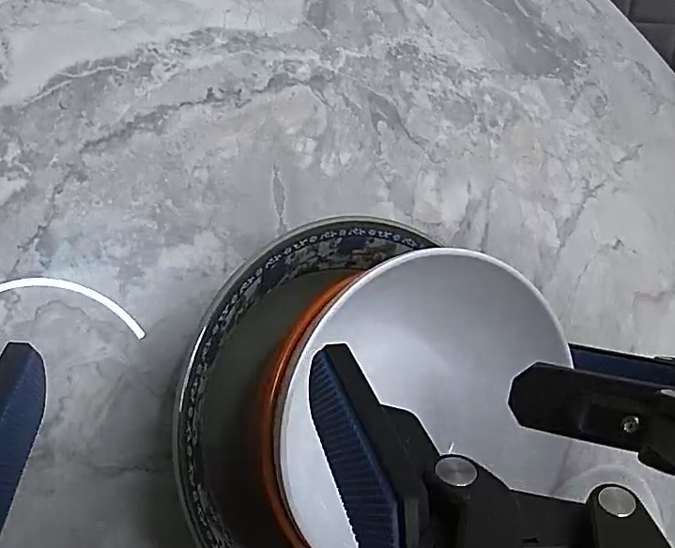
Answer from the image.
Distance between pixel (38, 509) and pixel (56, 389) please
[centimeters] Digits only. 4.5
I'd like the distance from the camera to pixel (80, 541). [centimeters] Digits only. 17.6
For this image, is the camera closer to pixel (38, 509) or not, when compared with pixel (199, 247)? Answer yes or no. yes
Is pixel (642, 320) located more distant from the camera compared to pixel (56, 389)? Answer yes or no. yes
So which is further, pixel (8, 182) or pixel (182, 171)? pixel (182, 171)
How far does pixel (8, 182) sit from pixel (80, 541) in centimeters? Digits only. 13.9
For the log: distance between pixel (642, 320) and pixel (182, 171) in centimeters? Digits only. 36.7
